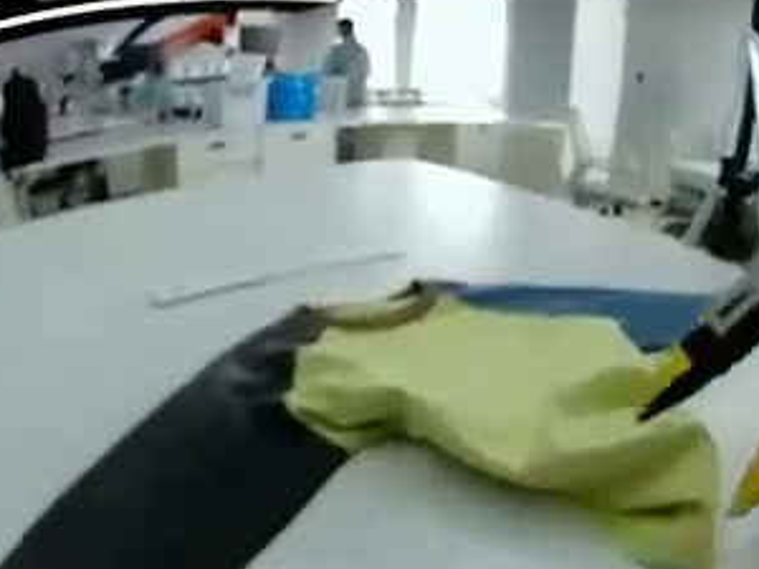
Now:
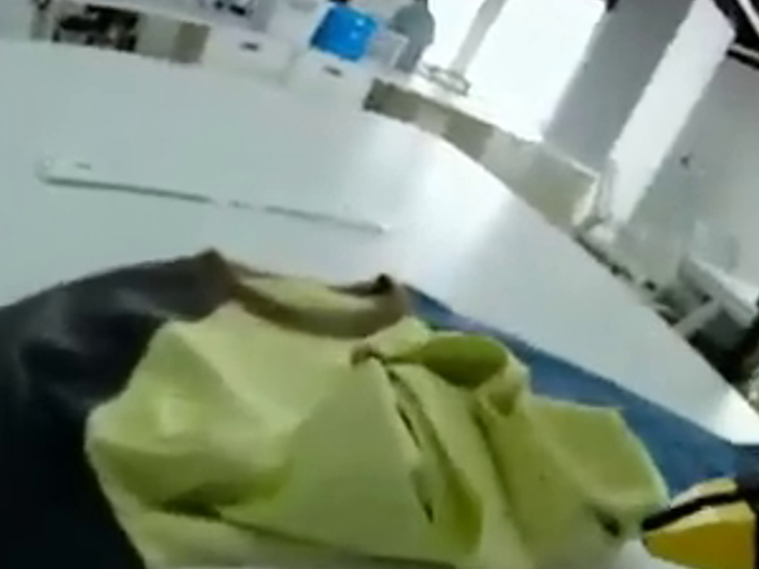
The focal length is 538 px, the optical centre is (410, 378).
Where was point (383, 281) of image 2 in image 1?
[416, 284]
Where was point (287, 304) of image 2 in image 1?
[363, 317]
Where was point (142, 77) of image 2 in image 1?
[163, 209]
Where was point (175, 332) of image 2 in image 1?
[305, 351]
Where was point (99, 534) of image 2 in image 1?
[318, 448]
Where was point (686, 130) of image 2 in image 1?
[628, 49]
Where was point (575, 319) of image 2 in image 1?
[566, 257]
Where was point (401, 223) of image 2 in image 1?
[413, 241]
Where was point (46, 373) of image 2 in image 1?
[247, 393]
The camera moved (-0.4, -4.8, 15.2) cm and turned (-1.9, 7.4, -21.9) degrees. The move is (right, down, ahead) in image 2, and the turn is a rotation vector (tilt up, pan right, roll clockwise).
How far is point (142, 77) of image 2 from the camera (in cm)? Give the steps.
Same point in image 1: (163, 209)
Lens distortion: too large to triangulate
Depth ≈ 59.0 cm
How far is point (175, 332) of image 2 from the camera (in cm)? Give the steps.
Same point in image 1: (305, 351)
Lens distortion: too large to triangulate
Depth ≈ 21.6 cm
